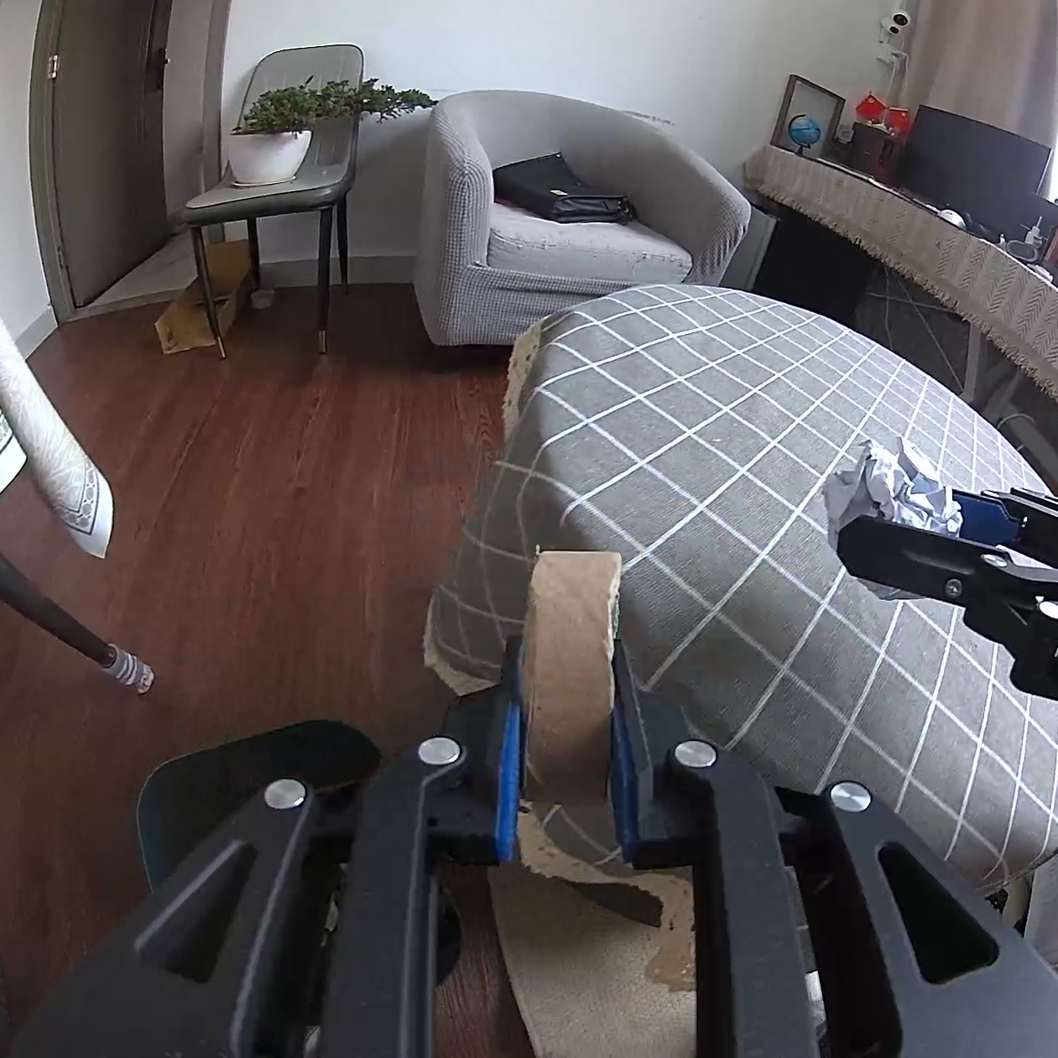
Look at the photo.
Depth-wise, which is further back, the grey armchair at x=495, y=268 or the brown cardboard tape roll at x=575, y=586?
grey armchair
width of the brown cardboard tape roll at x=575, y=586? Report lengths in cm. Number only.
1.8
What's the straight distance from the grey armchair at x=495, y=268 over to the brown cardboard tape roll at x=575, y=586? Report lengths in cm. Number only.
99.2
